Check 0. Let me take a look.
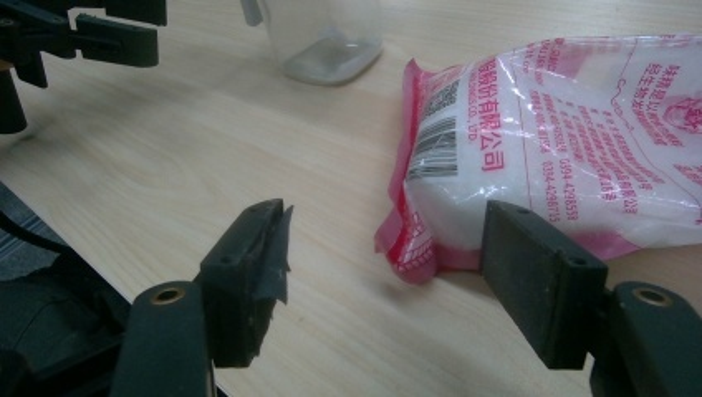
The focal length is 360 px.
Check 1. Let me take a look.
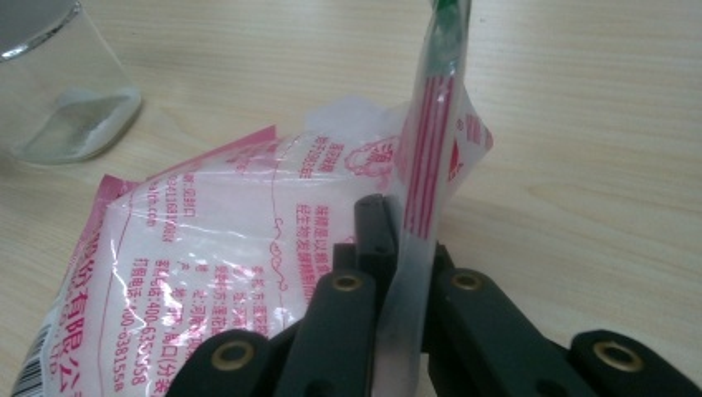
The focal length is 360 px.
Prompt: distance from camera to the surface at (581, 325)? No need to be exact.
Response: 125 millimeters

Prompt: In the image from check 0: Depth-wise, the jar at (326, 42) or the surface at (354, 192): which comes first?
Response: The surface at (354, 192)

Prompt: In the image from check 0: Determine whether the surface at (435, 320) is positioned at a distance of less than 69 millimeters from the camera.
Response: No

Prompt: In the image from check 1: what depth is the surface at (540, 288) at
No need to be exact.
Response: 135 millimeters

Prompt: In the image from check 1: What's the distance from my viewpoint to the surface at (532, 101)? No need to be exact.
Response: 201 millimeters

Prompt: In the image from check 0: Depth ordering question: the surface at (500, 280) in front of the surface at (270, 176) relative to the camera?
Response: Yes

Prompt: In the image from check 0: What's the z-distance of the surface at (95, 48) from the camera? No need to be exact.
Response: 211 millimeters

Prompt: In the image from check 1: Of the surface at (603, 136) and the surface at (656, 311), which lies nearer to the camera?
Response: The surface at (656, 311)

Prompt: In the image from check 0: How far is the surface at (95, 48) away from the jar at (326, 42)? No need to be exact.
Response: 145 millimeters

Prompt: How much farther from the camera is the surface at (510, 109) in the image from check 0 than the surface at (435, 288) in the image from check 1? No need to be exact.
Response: 66 millimeters

